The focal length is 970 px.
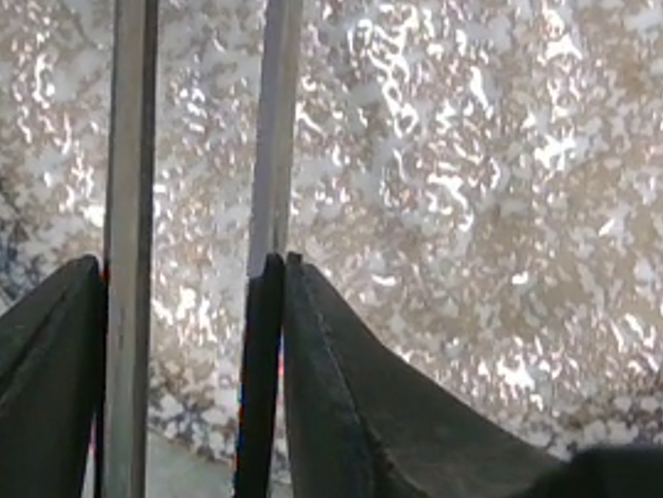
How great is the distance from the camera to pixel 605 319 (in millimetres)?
256

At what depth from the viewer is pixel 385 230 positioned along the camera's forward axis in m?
0.261

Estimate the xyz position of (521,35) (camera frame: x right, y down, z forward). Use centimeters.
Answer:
(5.0, -5.7, 26.1)

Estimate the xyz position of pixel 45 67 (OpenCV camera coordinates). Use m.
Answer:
(-0.082, -0.052, 0.268)

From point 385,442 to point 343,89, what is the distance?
192mm

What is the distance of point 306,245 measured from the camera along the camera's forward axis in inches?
10.34

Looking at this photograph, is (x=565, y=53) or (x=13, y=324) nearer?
(x=13, y=324)

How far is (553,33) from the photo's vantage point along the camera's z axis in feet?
0.854

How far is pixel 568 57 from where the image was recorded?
0.852 feet

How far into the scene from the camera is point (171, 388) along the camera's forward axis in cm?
25.4

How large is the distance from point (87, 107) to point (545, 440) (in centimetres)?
15.0

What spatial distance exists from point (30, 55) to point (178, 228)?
0.067 meters

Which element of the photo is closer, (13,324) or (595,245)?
(13,324)

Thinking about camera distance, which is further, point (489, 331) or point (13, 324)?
point (489, 331)

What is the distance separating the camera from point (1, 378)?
0.307 ft

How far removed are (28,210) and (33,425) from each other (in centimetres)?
17.2

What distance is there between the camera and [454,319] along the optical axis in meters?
0.259

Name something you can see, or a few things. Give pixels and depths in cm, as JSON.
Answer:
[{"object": "speckled plate", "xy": [602, 70], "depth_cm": 25.9}]
